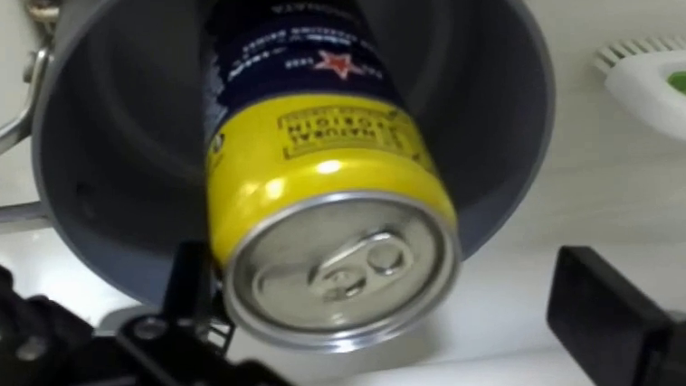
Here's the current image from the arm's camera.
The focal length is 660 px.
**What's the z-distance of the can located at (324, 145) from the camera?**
13.9 cm

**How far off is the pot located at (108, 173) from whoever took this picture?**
24.8 cm

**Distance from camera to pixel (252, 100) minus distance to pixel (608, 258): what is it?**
-25.0 cm

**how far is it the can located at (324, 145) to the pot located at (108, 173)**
13.9 cm

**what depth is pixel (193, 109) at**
29.0 cm

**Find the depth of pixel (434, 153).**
28.4 cm

